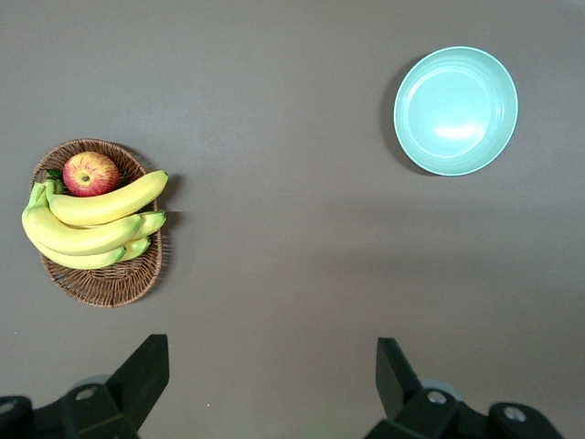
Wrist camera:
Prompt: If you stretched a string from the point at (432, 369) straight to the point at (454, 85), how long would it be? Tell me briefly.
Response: Between the point at (432, 369) and the point at (454, 85), the distance is 50.4 cm.

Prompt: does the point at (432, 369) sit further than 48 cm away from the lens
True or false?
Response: True

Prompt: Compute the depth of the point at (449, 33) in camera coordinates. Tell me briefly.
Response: Measured from the camera, the point at (449, 33) is 56.1 cm away.

